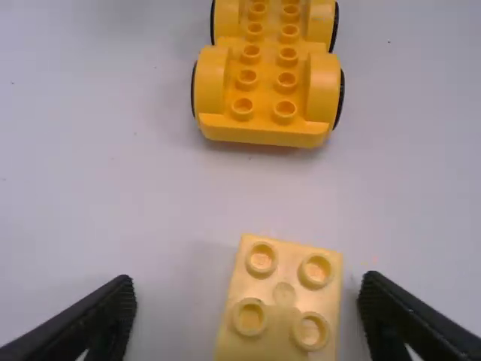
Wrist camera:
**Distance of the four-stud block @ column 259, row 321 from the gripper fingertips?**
0.014 meters

